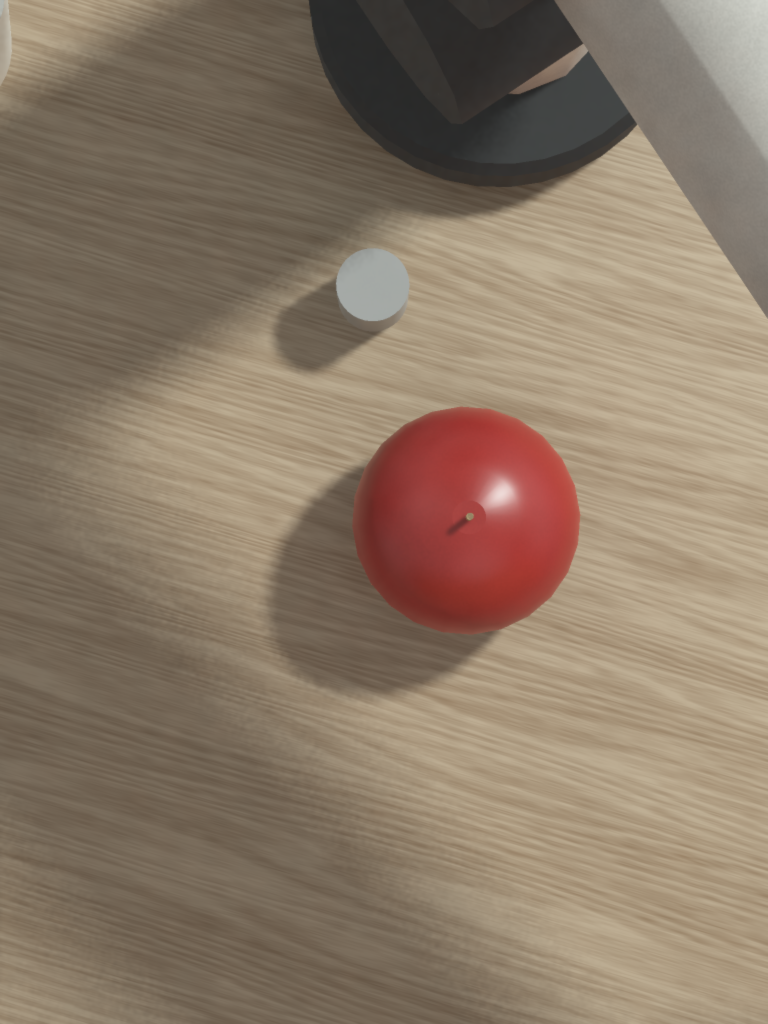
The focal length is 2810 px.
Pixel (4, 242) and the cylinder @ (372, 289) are 148 millimetres apart.
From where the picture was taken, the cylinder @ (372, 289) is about 1040 millimetres away.
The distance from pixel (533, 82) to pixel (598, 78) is 28 millimetres.
